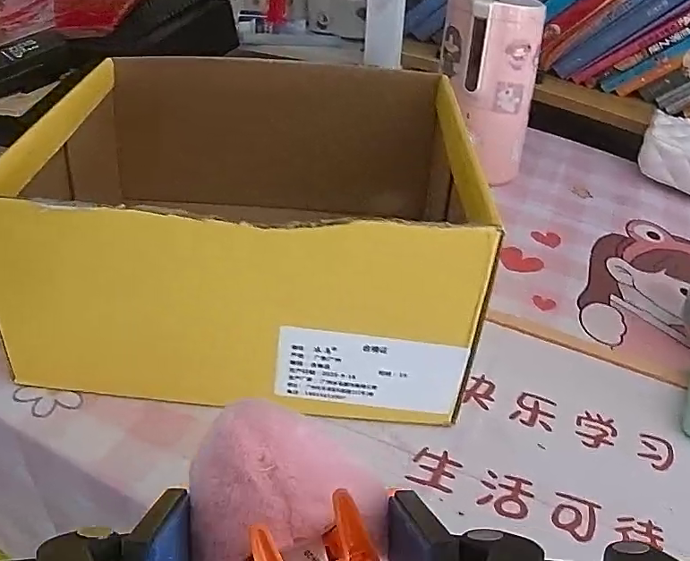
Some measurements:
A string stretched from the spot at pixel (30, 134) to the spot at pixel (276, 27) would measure 62.5 cm.
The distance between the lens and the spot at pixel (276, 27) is 87.5 cm.
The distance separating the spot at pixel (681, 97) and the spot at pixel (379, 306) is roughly 59.9 cm.
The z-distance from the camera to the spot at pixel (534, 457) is 32.0 cm.
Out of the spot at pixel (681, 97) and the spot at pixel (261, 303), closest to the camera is the spot at pixel (261, 303).
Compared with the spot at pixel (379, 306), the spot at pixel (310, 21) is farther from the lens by 63.8 cm.
